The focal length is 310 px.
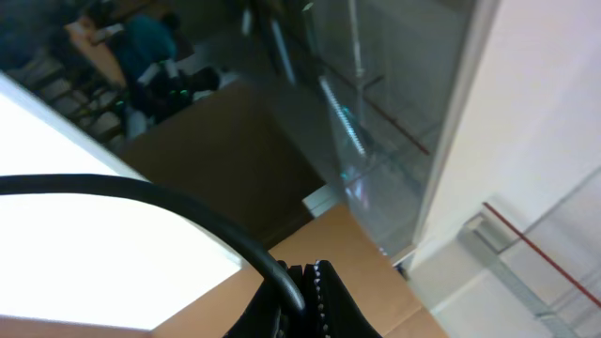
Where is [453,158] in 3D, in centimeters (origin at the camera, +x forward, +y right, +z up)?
(137.8, 68.3, 5.0)

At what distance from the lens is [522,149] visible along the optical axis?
6.619ft

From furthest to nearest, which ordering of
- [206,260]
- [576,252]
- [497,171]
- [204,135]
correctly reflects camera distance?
[576,252] → [497,171] → [204,135] → [206,260]

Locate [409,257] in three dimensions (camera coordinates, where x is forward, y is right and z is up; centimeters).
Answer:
(271.7, 95.9, -79.1)

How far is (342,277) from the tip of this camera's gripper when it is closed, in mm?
904

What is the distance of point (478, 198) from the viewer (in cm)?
236.2

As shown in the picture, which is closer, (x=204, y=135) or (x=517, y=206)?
(x=204, y=135)

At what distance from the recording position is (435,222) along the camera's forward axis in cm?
212.0

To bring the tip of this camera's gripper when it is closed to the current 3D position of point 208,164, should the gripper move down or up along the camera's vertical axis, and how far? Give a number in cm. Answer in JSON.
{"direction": "up", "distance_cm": 5.3}

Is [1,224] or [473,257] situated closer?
[1,224]

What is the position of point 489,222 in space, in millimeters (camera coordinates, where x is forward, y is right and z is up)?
(2767, 1711, -492)

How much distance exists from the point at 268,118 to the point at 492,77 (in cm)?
87.7

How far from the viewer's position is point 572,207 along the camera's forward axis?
2.03 m

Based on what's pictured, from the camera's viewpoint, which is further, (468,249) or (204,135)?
(468,249)

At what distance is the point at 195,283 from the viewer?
944mm

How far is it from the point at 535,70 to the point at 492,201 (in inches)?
69.38

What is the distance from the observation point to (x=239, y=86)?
1.53 metres

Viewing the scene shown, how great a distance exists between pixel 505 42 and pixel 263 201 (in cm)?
94.1

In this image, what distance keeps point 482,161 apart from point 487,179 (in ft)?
1.54

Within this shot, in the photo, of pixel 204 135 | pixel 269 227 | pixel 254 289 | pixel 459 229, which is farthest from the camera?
pixel 459 229

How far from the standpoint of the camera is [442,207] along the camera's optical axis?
192.7 cm

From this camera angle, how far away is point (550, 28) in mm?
997

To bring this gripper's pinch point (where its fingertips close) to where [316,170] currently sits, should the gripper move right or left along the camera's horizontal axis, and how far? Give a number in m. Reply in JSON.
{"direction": "right", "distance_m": 0.056}

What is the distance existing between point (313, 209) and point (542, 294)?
265.7 centimetres

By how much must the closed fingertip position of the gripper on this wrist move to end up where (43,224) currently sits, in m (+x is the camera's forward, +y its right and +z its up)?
(0.421, -0.442, -0.062)

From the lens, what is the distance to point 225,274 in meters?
1.01

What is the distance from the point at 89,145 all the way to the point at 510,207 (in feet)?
9.51
